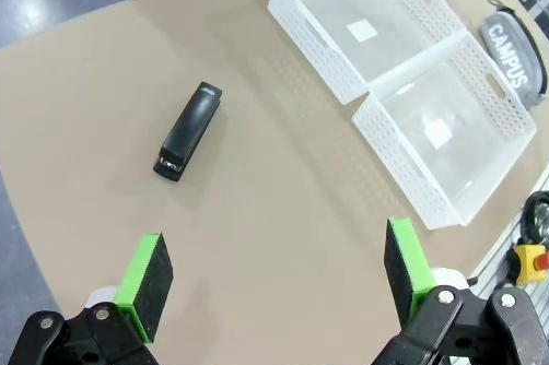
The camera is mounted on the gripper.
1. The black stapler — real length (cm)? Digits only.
11.9
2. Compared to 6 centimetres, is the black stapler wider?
no
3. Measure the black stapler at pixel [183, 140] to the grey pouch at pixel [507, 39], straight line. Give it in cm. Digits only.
69.2
